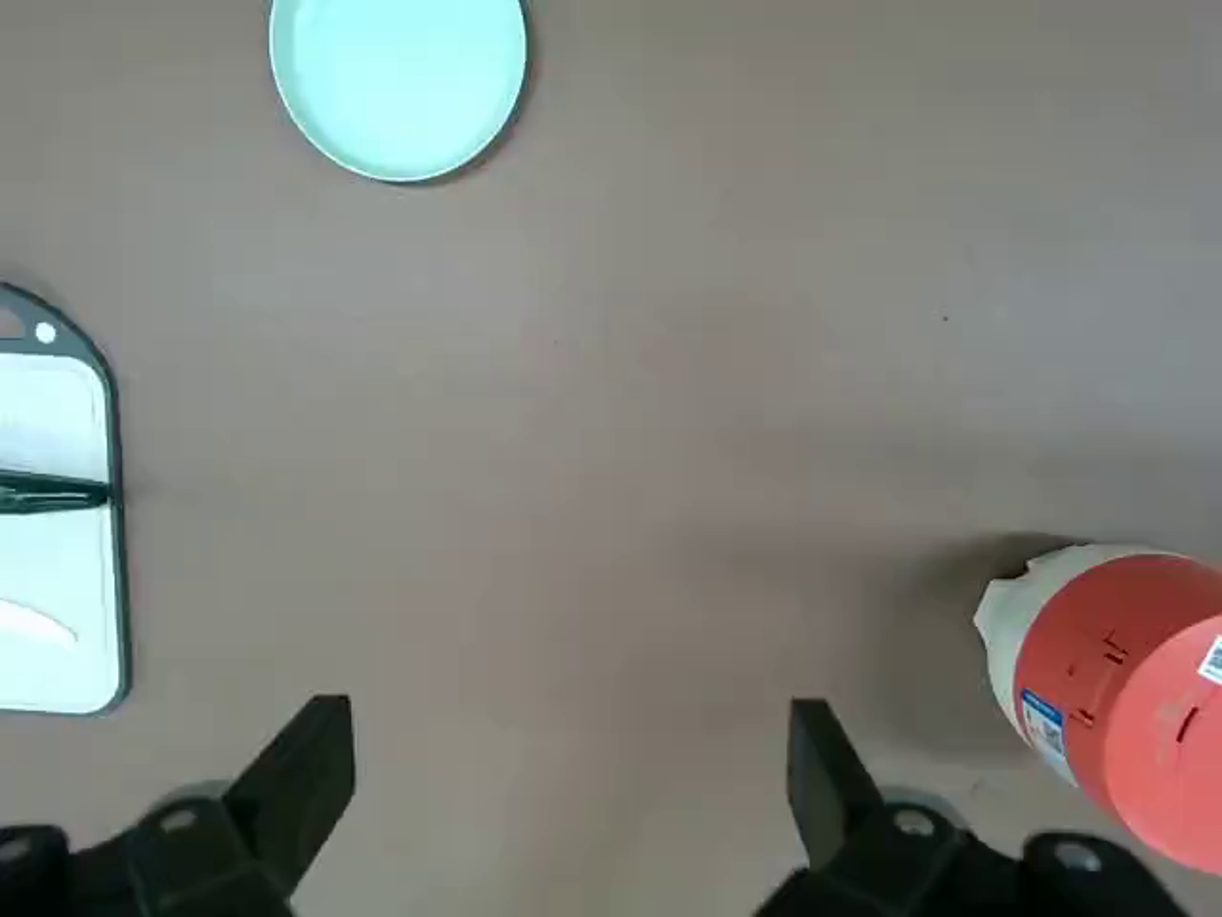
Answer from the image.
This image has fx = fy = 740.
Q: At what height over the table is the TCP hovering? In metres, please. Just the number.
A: 0.443
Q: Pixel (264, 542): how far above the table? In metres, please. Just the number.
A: 0.000
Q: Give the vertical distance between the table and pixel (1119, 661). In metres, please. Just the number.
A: 0.163
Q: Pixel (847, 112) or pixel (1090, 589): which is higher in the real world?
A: pixel (1090, 589)
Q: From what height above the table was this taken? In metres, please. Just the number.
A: 0.589
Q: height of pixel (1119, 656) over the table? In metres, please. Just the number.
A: 0.160
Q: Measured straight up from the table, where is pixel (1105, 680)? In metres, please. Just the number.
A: 0.163
